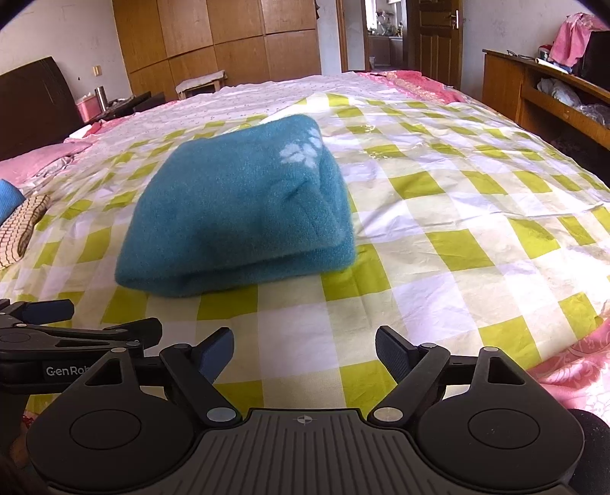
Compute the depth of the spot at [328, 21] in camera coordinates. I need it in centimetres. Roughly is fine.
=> 192
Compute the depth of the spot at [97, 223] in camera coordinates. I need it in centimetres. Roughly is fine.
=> 34
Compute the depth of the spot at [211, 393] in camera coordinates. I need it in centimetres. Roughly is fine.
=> 6
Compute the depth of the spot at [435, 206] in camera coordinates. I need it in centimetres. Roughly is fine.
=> 29
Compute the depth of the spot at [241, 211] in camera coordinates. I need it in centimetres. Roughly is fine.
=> 21
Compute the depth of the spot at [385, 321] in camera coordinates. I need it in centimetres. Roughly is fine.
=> 20
